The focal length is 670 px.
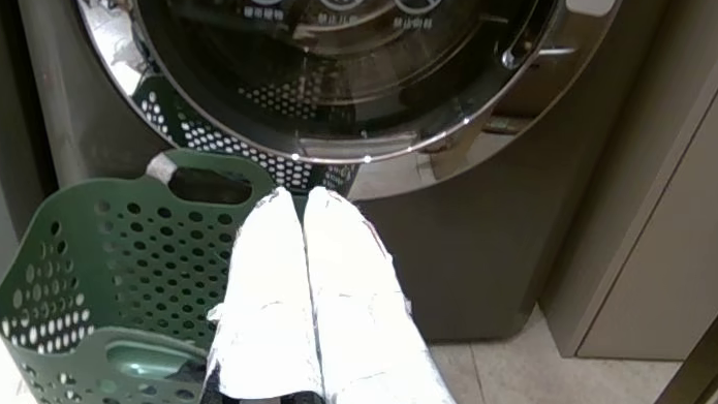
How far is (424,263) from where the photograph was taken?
0.90 m

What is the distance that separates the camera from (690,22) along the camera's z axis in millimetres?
771

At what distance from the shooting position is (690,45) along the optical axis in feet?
2.54

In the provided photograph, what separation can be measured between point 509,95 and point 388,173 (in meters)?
0.15

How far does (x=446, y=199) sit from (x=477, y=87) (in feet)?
0.51

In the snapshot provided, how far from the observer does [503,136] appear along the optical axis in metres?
0.76

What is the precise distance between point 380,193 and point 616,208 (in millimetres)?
315

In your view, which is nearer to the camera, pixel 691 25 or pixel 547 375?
pixel 691 25

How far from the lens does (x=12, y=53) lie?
28.59 inches

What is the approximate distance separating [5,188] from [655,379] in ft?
3.12

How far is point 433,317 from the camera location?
980 mm

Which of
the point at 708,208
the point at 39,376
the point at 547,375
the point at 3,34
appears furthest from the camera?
the point at 547,375

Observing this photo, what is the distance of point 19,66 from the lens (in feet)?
2.42

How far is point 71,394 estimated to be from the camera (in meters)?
0.61

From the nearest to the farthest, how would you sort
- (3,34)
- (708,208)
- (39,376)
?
(39,376)
(3,34)
(708,208)

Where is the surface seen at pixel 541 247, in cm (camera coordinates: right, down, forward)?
(23.4, 6.0, 92.3)

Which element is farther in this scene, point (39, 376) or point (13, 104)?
point (13, 104)

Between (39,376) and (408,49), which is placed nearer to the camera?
(39,376)

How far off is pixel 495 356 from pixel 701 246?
30.7 centimetres

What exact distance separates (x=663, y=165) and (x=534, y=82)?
208 mm

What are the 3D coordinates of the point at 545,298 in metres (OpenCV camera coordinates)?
(0.277, 0.147, 1.065)

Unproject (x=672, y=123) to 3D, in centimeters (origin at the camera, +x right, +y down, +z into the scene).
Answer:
(34.1, -8.6, 80.9)

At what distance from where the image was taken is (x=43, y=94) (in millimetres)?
729
